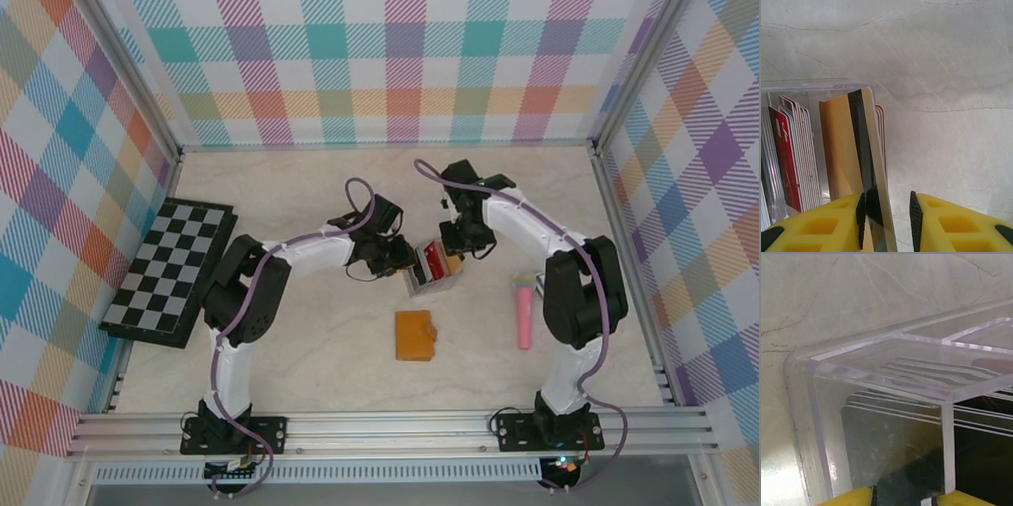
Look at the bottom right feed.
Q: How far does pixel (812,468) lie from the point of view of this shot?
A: Its depth is about 11.1 cm.
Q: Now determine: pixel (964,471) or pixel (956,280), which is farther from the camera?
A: Looks like pixel (956,280).
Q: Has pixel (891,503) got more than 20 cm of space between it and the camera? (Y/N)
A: N
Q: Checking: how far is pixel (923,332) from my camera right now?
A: 11.6 cm or so.
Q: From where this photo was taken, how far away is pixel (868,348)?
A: Maybe 10.7 cm.
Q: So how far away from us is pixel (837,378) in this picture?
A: Roughly 10.1 cm from the viewpoint.
